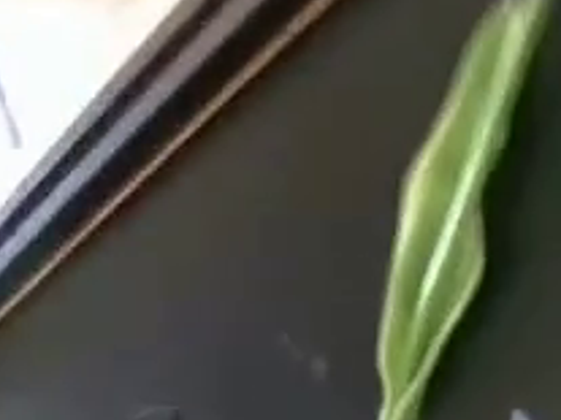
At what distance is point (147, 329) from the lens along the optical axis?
0.296 m

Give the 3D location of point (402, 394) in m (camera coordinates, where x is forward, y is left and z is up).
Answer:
(0.222, -0.031, -0.047)

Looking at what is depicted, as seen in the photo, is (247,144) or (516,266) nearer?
(516,266)

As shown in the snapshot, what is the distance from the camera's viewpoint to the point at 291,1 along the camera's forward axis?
24.0cm

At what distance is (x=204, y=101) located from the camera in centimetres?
26.7

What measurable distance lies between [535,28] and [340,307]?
90 mm

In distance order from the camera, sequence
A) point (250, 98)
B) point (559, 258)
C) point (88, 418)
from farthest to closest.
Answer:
point (88, 418) > point (250, 98) > point (559, 258)

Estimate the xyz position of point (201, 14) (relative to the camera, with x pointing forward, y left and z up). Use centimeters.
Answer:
(25.2, 2.2, 5.4)

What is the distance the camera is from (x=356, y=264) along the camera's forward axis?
23.9 cm

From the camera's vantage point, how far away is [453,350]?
0.723 ft

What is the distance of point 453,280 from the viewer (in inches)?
8.16

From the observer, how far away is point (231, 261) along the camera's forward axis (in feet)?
0.882

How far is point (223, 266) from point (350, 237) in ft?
0.163

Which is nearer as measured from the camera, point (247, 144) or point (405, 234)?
point (405, 234)

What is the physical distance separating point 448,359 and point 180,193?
10.4 cm

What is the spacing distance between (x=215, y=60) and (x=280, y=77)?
1.9 centimetres

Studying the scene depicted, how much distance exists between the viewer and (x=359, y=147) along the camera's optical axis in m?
0.236

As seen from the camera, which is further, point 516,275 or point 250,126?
point 250,126

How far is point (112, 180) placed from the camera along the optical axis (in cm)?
29.3

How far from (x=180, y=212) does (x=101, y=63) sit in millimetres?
52

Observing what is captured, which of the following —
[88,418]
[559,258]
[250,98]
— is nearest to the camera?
[559,258]

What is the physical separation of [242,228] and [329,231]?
0.107ft

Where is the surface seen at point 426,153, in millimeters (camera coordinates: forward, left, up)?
(208, -34, 13)
